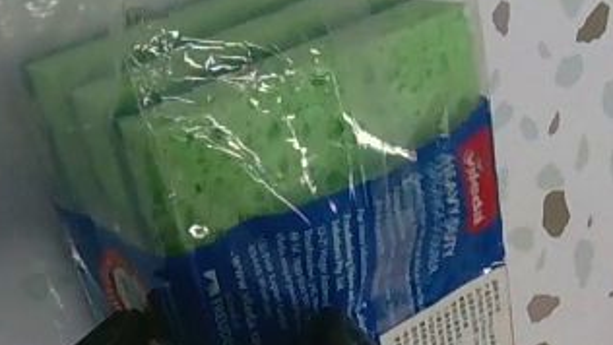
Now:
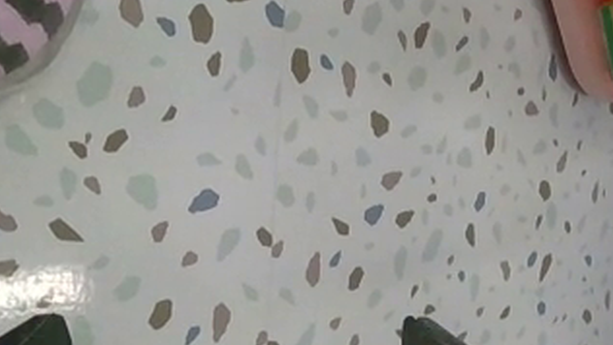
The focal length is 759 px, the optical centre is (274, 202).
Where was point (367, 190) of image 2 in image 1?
out of view
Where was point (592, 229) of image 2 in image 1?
out of view
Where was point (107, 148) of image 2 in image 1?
out of view
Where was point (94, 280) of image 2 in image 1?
out of view
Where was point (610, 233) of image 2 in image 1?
out of view
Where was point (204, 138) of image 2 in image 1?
out of view
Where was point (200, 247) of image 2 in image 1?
out of view
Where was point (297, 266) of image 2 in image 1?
out of view
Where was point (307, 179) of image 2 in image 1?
out of view
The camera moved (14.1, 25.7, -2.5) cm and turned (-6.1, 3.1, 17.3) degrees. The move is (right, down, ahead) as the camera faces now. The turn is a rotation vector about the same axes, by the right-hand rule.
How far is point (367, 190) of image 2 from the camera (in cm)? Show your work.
Same point in image 1: out of view, so can't triangulate
Estimated depth ~ 47.3 cm
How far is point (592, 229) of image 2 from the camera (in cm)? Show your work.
Same point in image 1: out of view, so can't triangulate
Estimated depth ~ 69.5 cm
